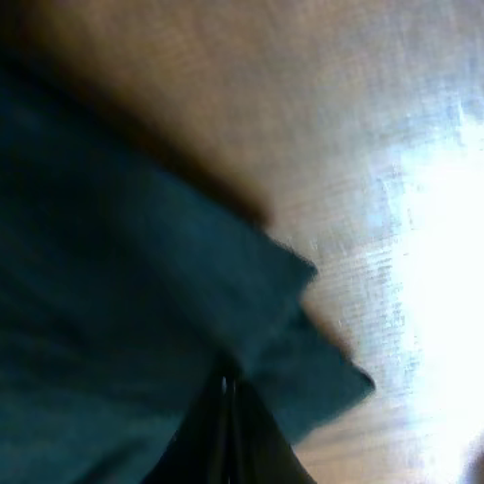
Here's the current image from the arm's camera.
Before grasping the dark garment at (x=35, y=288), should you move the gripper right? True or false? false
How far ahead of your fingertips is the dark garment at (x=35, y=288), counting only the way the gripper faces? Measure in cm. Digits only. 1.8
